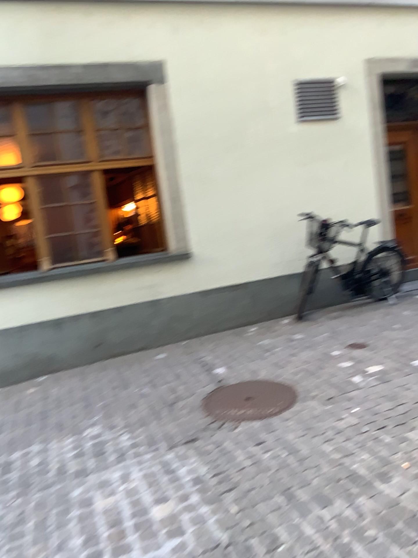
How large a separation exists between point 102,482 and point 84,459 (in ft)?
1.16

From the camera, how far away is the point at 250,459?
2.59 meters

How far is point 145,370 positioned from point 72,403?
2.68 ft

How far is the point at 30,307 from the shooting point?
4.78 metres

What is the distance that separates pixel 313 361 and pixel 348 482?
187 cm

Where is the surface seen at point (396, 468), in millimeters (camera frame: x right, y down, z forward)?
(911, 946, 2242)

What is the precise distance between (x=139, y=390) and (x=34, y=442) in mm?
966

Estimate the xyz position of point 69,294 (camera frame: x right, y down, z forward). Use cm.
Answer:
(-146, 23, 490)

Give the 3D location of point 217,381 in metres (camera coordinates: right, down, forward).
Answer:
(0.08, 0.92, 3.95)

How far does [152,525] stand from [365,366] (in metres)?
2.26

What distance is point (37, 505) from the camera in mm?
2508

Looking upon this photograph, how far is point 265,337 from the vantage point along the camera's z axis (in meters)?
4.99

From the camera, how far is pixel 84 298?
497 cm

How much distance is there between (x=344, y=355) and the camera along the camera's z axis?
408 cm

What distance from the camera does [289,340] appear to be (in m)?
4.77

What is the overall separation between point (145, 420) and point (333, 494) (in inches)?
63.8

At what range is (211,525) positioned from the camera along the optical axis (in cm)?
207

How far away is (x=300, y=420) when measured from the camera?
298 cm
